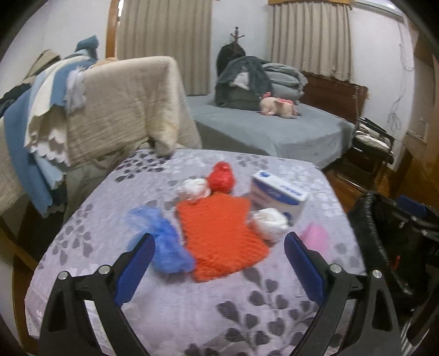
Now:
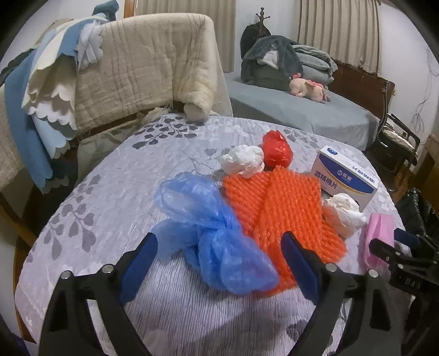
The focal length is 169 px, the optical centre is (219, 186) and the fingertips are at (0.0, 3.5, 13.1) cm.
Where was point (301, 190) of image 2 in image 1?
[231, 209]
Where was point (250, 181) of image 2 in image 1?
[195, 204]
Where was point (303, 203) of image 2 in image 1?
[230, 218]
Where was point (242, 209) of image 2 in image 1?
[186, 225]
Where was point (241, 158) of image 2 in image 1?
[187, 189]
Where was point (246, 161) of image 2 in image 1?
[191, 191]
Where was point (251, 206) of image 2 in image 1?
[193, 223]
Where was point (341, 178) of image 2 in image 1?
[272, 195]
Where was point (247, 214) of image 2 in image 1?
[190, 228]
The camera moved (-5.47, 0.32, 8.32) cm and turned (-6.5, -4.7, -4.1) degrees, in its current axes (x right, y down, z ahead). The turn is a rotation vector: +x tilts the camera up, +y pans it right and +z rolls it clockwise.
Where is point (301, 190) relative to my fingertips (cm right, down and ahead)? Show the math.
Same point in image 1: (231, 209)
Lens distortion: too large to triangulate
Depth ≈ 17.5 cm
Right of the camera ≈ 9.3 cm
Down from the camera ≈ 0.4 cm
From the fingertips = (right, down, depth) - fingertips = (9.3, 0.4, 17.5) - (0.0, 3.5, 13.1) = (9.3, -3.1, 4.4) cm
Between the fingers? no
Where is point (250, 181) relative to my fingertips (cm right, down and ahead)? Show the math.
Same point in image 1: (195, 204)
Lens distortion: small
Corrected for the turn = (195, 204) rotated by (6.5, 4.7, 4.1) degrees = (209, 183)
Parallax in x = 209 - 250 = -41 px
Pixels from centre = 209 - 219 = -10 px
Depth = (focal length · move right - pixels from centre · move ahead) / parallax = (169 · (-5.47) - (-10) · 8.32) / (-41) = (-924.43 - (-83.2)) / (-41) = -841.23 / (-41) = 20.5 cm
Right of the camera = (x - centre x) · depth / focal length = (250 - 219) · 20.5 / 169 = 3.8 cm
Down from the camera = (y - centre y) · depth / focal length = (181 - 186) · 20.5 / 169 = -0.6 cm
From the fingertips = (right, down, depth) - fingertips = (3.8, -0.6, 20.5) - (0.0, 3.5, 13.1) = (3.8, -4.1, 7.4) cm
Between the fingers? no
